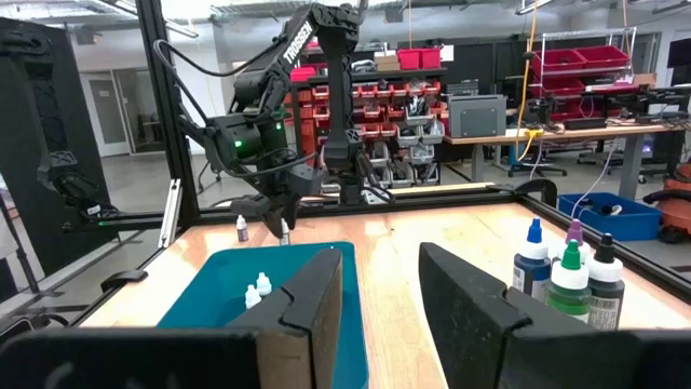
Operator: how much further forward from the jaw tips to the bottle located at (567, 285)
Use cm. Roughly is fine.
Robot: approx. 15 cm
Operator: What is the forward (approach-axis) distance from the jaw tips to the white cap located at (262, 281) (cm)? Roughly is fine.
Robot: approx. 28 cm
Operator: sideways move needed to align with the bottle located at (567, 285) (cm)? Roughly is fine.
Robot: 18 cm to the right
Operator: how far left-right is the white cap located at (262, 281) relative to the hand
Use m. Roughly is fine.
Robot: 0.12 m to the left
